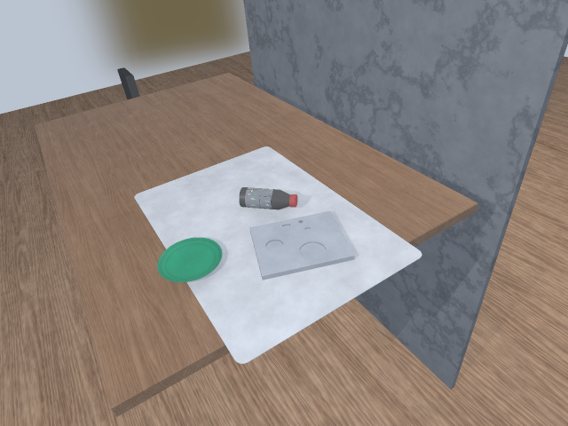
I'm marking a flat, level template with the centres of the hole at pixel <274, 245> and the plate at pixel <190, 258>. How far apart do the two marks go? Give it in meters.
0.176 meters.
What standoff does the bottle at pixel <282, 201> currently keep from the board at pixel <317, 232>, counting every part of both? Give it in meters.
0.034 meters.
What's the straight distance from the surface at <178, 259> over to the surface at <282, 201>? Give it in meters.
0.263 meters.
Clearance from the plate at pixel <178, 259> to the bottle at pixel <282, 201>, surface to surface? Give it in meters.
0.124 meters.
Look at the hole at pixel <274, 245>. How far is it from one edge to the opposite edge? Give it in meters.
0.037 meters.
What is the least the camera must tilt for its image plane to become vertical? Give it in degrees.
37 degrees.
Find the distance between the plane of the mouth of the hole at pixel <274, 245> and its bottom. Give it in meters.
0.004 meters.
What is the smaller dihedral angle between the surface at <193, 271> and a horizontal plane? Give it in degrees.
2 degrees.
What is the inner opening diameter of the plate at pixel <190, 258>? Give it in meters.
0.128 meters.
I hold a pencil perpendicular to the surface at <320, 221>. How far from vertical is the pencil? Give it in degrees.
0 degrees.
